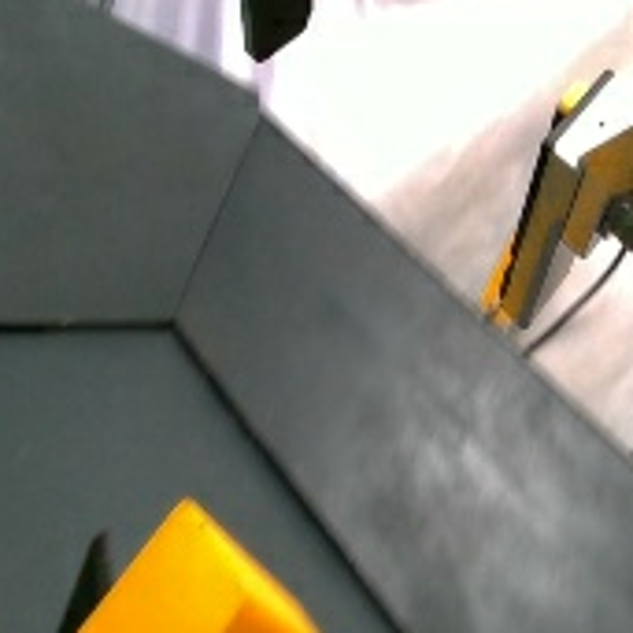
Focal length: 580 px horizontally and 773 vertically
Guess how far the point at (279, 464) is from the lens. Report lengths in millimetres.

roughly 473 mm

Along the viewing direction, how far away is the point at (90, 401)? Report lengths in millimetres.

roughly 421 mm

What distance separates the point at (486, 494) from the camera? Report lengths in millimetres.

roughly 448 mm

